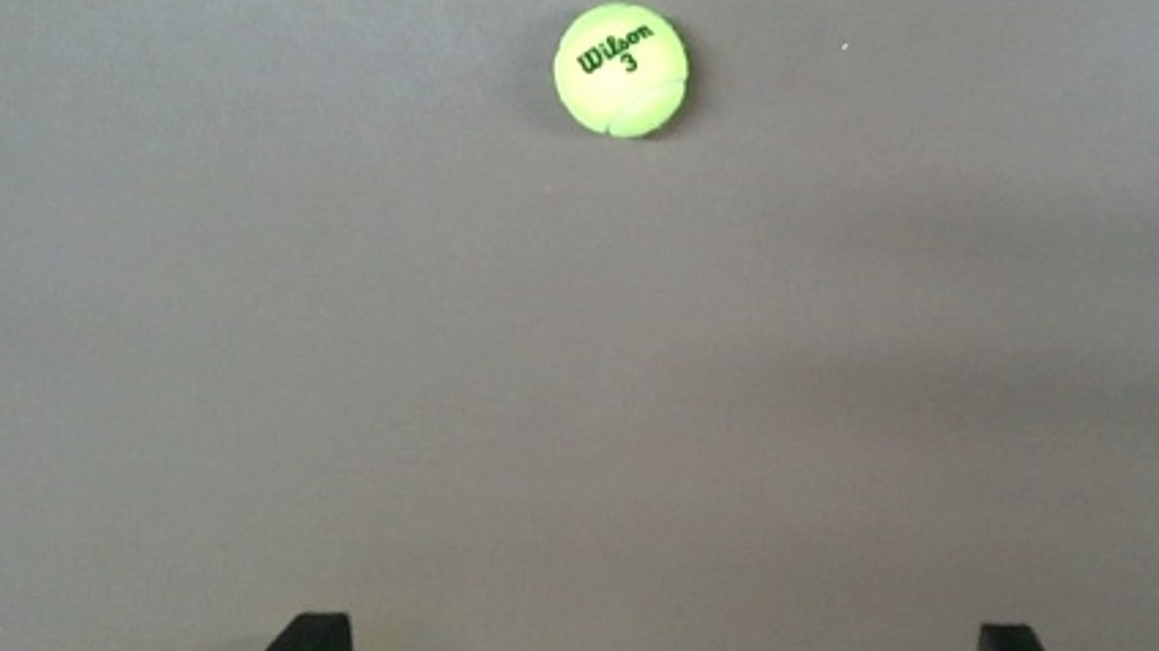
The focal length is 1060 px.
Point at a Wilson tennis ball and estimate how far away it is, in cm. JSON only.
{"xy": [624, 58], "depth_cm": 52.9}
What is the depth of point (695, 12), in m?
0.586
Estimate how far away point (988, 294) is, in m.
0.618
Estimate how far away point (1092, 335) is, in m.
0.624
